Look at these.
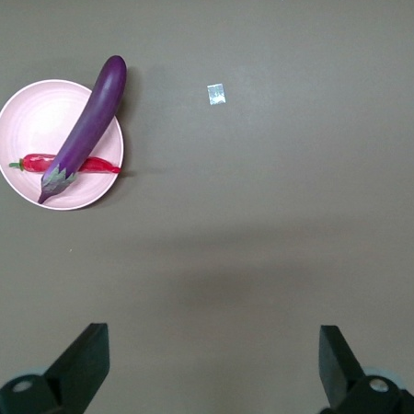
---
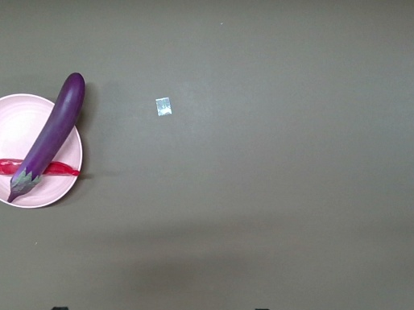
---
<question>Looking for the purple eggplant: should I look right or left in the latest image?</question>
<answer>left</answer>
